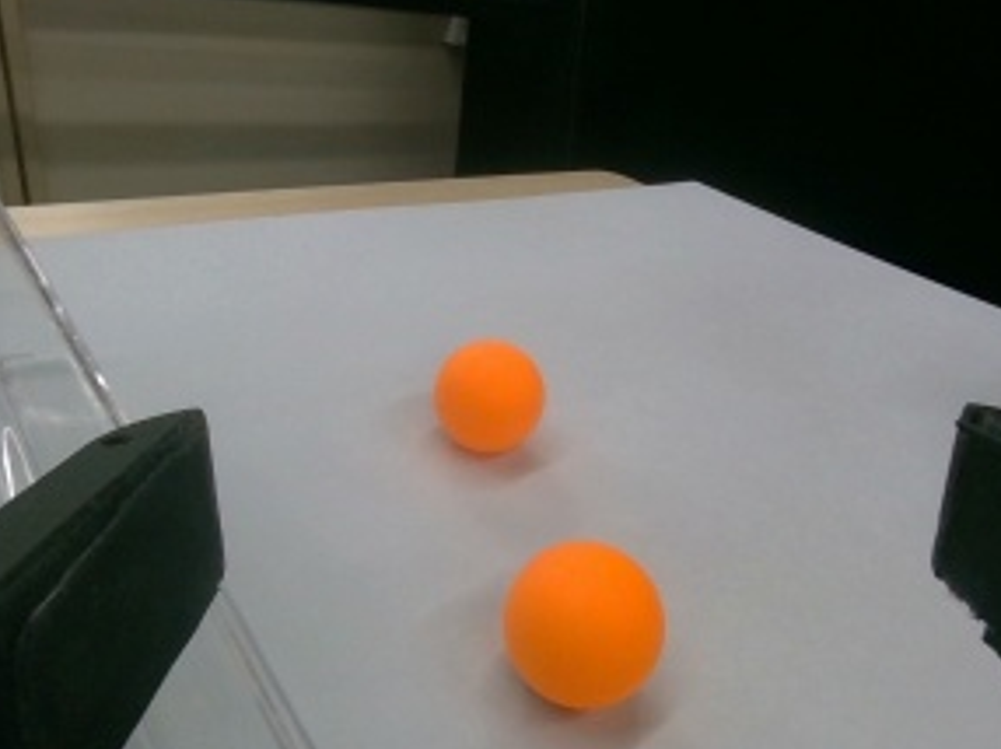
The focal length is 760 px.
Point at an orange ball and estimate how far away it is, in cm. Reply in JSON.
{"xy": [586, 610], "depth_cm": 17.5}
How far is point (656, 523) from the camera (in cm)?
26.3
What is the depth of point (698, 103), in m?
1.165
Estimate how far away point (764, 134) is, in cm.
106.7
